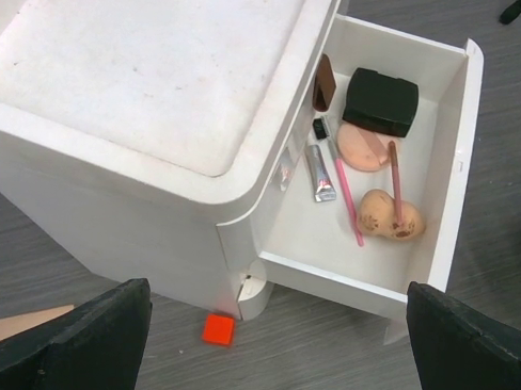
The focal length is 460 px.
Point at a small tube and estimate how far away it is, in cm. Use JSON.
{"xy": [324, 192], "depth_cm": 40.9}
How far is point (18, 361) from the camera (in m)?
0.079
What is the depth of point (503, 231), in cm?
49.7
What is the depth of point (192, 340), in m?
0.442
